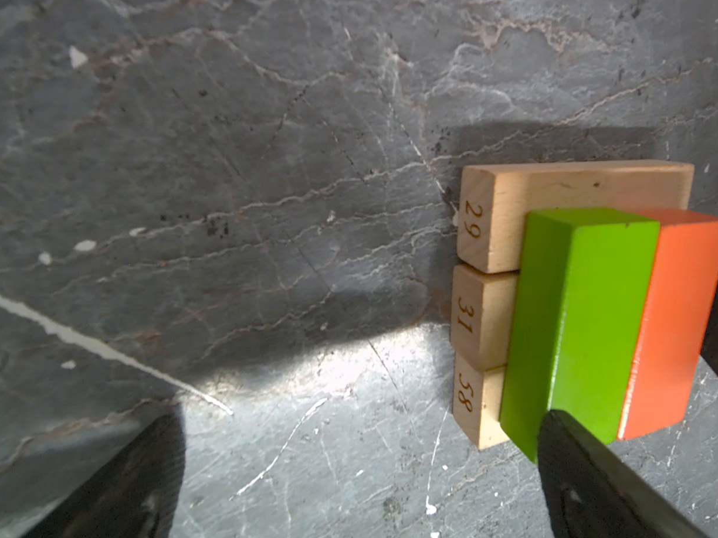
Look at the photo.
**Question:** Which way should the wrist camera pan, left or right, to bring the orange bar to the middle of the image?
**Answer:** right

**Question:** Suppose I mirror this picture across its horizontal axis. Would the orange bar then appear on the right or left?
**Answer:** right

